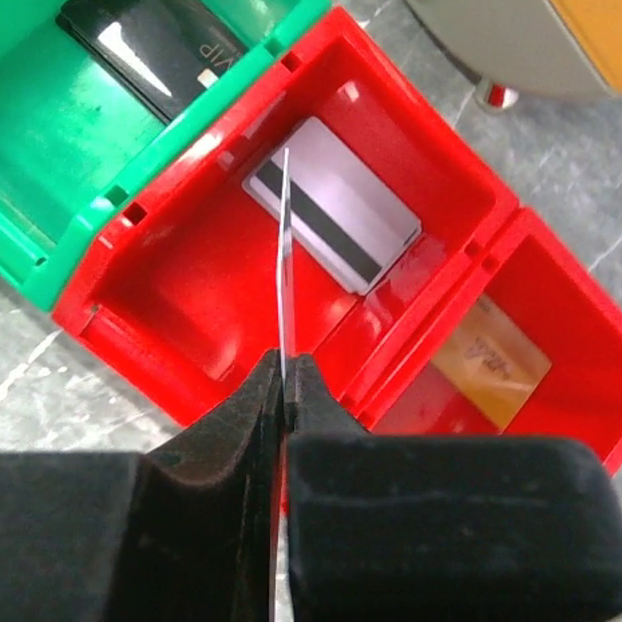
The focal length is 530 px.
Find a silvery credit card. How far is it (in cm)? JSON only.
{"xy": [355, 224], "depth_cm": 28.7}
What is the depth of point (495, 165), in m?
0.33
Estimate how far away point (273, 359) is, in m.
0.14
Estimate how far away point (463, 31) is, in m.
0.28
